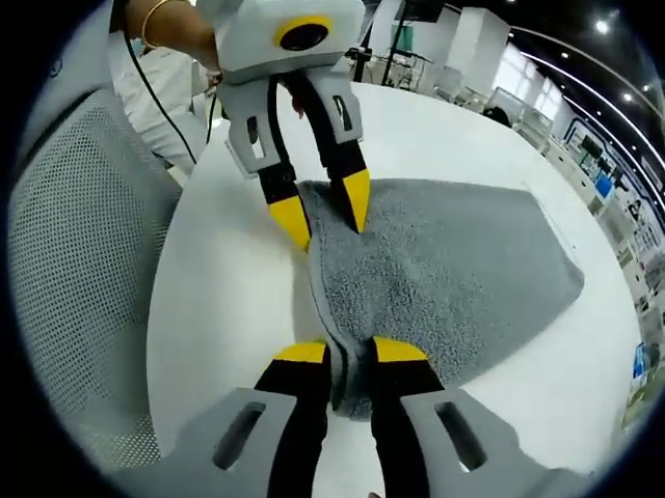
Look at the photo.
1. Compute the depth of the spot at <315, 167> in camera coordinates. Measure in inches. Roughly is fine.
9 inches
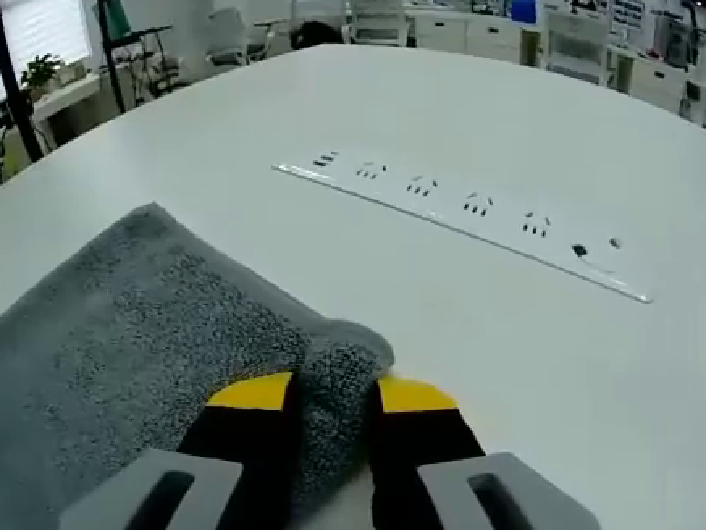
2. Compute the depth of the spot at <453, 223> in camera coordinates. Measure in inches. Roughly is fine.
8 inches
